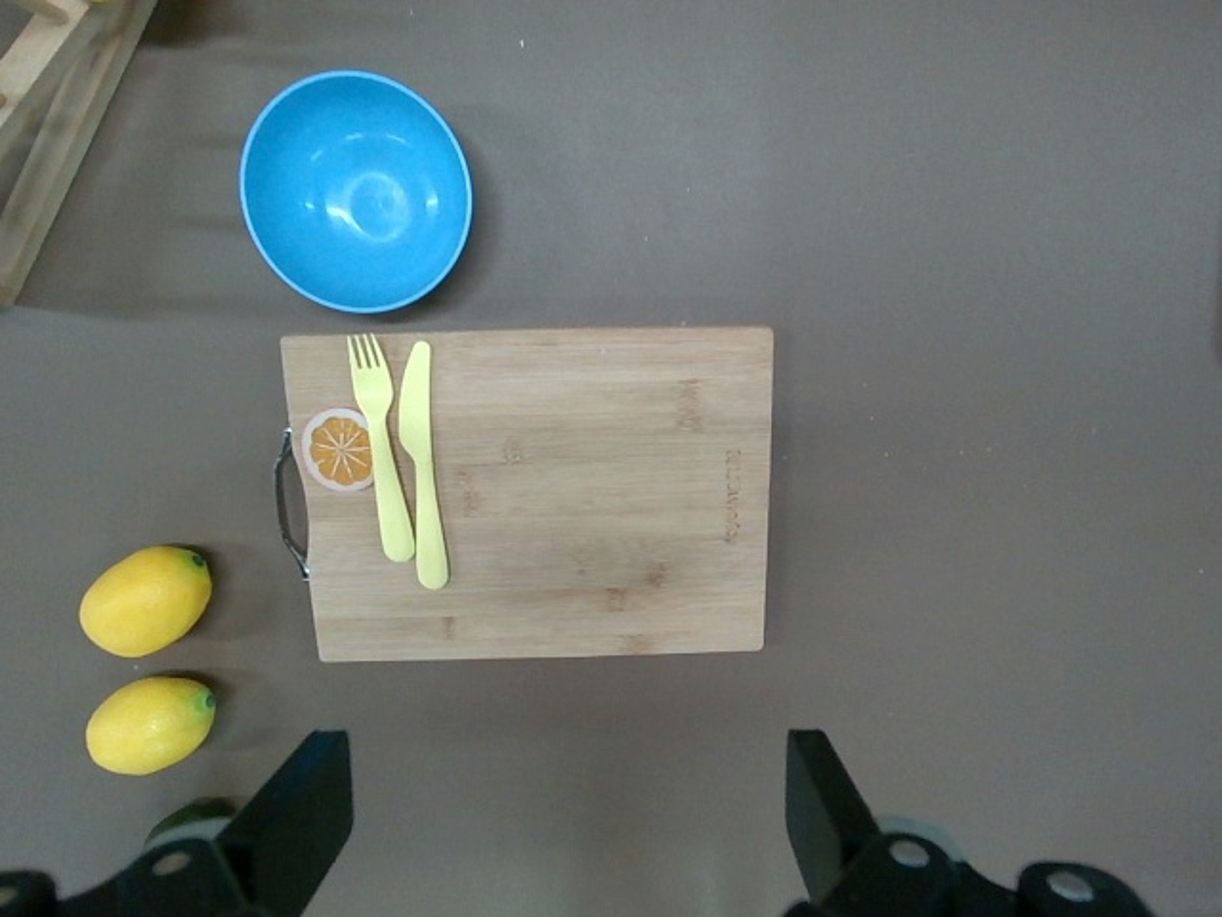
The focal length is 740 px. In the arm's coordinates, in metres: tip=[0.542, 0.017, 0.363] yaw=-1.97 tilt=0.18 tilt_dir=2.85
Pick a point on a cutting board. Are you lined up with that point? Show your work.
Cutting board: pixel (600, 453)
Spot straight below the gripper: (591, 422)
Offset right in the image ≈ 0.006 m
Offset up in the image ≈ -0.022 m
Image right, in the arm's axes = (cos(yaw), sin(yaw)) = (cos(-1.97), sin(-1.97)) = (-0.389, -0.921)
Image up, in the arm's axes = (-sin(yaw), cos(yaw)) = (0.921, -0.389)
Move = offset right * image right + offset up * image up = 0.006 * (-0.389, -0.921) + (-0.022) * (0.921, -0.389) = (-0.023, 0.003) m
Target = tip + move = (0.542, 0.017) + (-0.023, 0.003) = (0.519, 0.020) m
Length of the move = sqrt((-0.023)^2 + 0.003^2) = 0.023 m
Lined up (within 0.02 m)? 0.023 >= 0.02, so no
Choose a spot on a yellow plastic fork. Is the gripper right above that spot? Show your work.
Yellow plastic fork: pixel (371, 373)
Spot straight below the gripper: (591, 422)
Offset right in the image ≈ -0.144 m
Offset up in the image ≈ 0.037 m
Image right, in the arm's axes = (cos(yaw), sin(yaw)) = (cos(-1.97), sin(-1.97)) = (-0.389, -0.921)
Image up, in the arm's axes = (-sin(yaw), cos(yaw)) = (0.921, -0.389)
Move = offset right * image right + offset up * image up = -0.144 * (-0.389, -0.921) + 0.037 * (0.921, -0.389) = (0.090, 0.118) m
Target = tip + move = (0.542, 0.017) + (0.090, 0.118) = (0.632, 0.135) m
Length of the move = sqrt(0.090^2 + 0.118^2) = 0.148 m
Lined up (within 0.02 m)? 0.148 >= 0.02, so no
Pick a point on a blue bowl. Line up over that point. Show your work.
Blue bowl: pixel (354, 170)
Spot straight below the gripper: (591, 422)
Offset right in the image ≈ -0.143 m
Offset up in the image ≈ 0.163 m
Image right, in the arm's axes = (cos(yaw), sin(yaw)) = (cos(-1.97), sin(-1.97)) = (-0.389, -0.921)
Image up, in the arm's axes = (-sin(yaw), cos(yaw)) = (0.921, -0.389)
Move = offset right * image right + offset up * image up = -0.143 * (-0.389, -0.921) + 0.163 * (0.921, -0.389) = (0.206, 0.068) m
Target = tip + move = (0.542, 0.017) + (0.206, 0.068) = (0.748, 0.085) m
Length of the move = sqrt(0.206^2 + 0.068^2) = 0.217 m
Lined up before the move (within 0.02 m)? 0.217 >= 0.02, so no
